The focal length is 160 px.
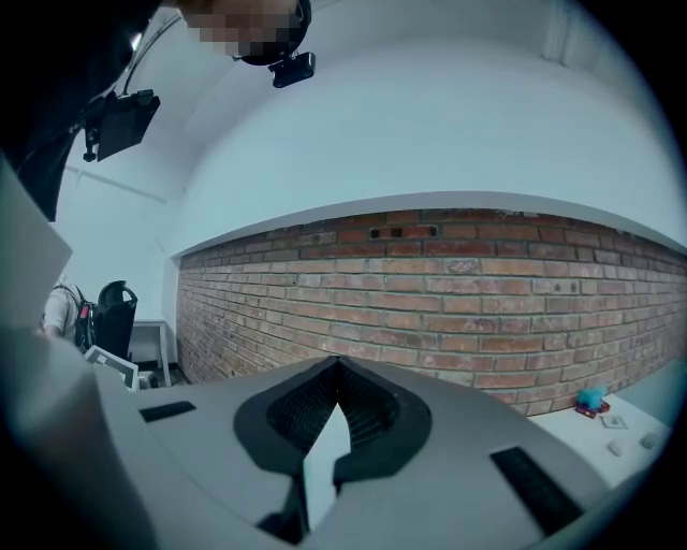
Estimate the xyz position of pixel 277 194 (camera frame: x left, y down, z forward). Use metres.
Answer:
(0.248, -0.339, 0.588)

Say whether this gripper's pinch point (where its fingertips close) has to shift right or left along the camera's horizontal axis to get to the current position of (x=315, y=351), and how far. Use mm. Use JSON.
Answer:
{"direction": "left", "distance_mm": 86}

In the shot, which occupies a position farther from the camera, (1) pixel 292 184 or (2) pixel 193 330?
(2) pixel 193 330

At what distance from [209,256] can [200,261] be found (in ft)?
0.764

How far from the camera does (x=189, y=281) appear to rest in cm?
128.9

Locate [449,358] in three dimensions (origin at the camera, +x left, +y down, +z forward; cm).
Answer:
(-32.9, 23.7, 40.4)

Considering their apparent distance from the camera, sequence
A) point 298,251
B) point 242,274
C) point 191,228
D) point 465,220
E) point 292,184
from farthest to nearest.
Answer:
1. point 191,228
2. point 242,274
3. point 298,251
4. point 292,184
5. point 465,220

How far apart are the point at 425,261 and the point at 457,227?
6.16 inches

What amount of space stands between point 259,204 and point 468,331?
907 millimetres

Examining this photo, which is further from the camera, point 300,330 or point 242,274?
point 242,274

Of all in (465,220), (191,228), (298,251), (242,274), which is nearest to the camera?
(465,220)

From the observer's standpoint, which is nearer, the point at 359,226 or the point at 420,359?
the point at 420,359

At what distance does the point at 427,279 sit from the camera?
462mm

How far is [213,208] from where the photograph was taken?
0.883 metres

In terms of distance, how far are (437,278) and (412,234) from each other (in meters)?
0.162

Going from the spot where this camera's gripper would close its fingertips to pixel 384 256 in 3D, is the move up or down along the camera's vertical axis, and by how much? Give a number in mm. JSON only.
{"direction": "up", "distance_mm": 130}

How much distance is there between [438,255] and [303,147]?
26.68 inches

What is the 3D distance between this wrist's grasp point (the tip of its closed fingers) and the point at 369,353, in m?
0.459

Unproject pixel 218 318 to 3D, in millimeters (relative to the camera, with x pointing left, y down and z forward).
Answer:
(814, 265, 935)

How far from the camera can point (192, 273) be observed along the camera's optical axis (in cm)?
126.2

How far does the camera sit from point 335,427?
38.6 centimetres

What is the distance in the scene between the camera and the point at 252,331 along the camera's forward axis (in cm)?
76.1

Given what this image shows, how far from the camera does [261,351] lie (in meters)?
0.720

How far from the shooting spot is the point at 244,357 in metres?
0.777

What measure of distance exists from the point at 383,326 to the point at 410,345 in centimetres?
10.4

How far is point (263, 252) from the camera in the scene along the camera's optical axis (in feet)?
2.593

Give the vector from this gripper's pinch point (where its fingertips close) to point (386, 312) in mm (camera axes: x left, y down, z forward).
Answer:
(-161, 53, 398)
